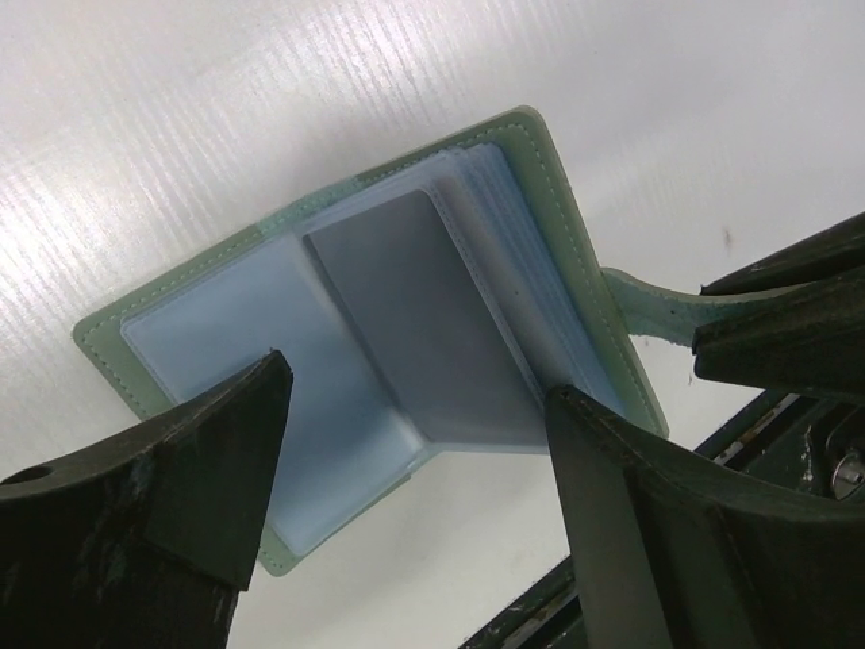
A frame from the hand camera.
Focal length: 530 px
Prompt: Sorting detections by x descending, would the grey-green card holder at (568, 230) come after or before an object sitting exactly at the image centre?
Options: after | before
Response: before

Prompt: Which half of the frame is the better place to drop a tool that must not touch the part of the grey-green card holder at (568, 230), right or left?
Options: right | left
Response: left

